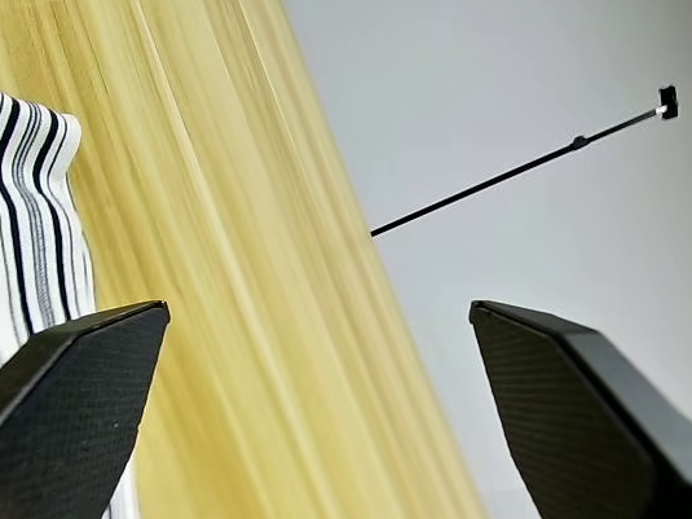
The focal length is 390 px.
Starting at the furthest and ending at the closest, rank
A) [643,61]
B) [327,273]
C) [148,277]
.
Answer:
[643,61] > [327,273] > [148,277]

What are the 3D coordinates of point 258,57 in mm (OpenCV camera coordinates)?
(-121, -275, 553)

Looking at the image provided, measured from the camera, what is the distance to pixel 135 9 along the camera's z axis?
31.9 cm

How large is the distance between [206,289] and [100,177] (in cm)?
9.0

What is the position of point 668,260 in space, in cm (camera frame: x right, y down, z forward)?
(100.3, 0.7, 127.6)

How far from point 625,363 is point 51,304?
0.657 ft

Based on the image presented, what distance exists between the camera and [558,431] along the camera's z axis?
0.071 metres

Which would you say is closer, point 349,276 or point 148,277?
point 148,277

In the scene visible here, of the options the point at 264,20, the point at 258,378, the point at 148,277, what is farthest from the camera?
the point at 264,20

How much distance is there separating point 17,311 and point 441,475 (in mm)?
584

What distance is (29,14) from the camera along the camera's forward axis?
0.217m

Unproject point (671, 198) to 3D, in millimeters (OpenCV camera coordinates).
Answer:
(1001, -184, 1271)

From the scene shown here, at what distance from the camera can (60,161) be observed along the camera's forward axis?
0.651 feet

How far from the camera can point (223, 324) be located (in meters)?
0.263

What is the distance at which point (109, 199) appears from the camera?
0.218 metres

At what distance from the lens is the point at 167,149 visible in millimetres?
286

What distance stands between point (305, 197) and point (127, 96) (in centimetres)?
26.3

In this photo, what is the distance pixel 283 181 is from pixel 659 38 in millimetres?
1425

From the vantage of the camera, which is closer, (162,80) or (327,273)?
(162,80)

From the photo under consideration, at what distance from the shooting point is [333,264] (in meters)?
0.509

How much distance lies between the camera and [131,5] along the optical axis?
315 mm

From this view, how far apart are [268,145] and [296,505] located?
0.371m

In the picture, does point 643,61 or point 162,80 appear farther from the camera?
point 643,61
